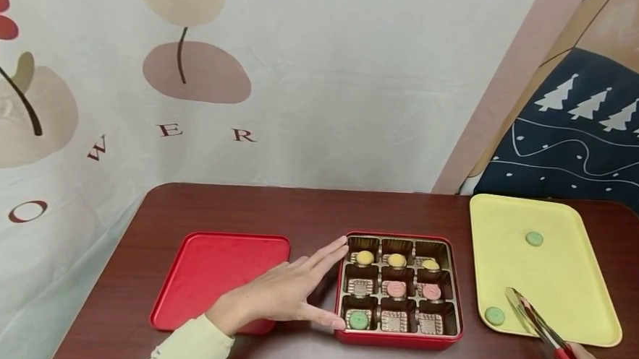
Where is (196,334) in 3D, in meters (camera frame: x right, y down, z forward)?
(-0.136, 0.192, 0.388)

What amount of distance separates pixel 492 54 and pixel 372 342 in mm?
471

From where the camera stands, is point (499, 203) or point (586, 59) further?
point (499, 203)

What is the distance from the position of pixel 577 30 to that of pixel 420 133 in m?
0.260

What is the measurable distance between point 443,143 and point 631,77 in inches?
11.35

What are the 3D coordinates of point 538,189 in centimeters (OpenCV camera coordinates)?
(46.2, 2.2, 67.3)

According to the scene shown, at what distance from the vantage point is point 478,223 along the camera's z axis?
632 millimetres

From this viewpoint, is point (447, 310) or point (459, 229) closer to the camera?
point (447, 310)

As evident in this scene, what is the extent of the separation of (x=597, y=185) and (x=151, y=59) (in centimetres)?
82.5

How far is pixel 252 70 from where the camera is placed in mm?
505

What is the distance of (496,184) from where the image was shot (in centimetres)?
67.9

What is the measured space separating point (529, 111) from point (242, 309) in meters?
0.551

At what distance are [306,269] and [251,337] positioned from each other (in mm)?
149

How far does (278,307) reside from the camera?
1.411 feet

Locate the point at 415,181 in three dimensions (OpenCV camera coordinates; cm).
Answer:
(19.3, 0.4, 67.2)

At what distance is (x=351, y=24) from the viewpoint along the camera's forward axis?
1.436 ft

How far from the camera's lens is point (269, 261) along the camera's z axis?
0.584m

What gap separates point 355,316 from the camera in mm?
499

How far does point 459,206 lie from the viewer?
0.670 metres

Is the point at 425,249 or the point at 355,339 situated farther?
the point at 425,249

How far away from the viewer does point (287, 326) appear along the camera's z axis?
1.689 feet
